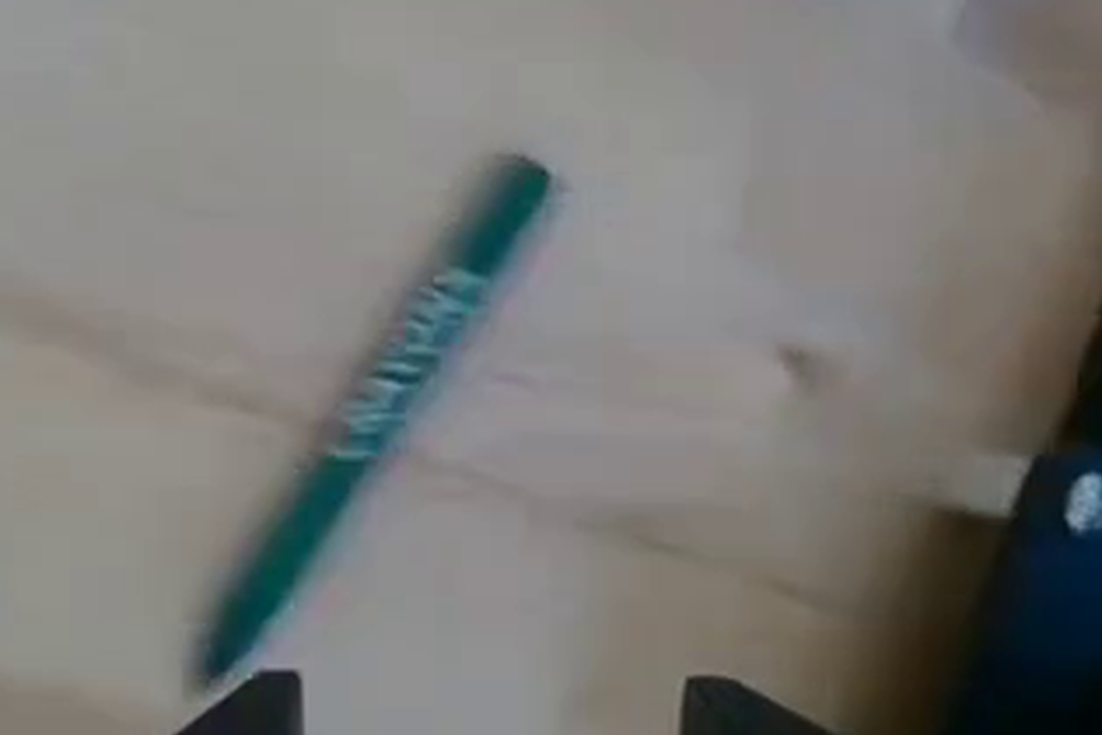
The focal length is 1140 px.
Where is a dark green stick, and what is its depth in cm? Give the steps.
Position in the image: (376, 421)
Opposite edges: (196, 676), (539, 164)
Size in pixels = √((539 − 196)² + (676 − 164)²) = 616 px
Physical size ≈ 9.0 cm
Distance = focal length × physical size / size in pixels = 1140 × 9.0 / 616 = 16.7 cm
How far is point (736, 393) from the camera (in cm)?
18.2
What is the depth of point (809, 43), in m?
0.174
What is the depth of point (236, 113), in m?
0.152
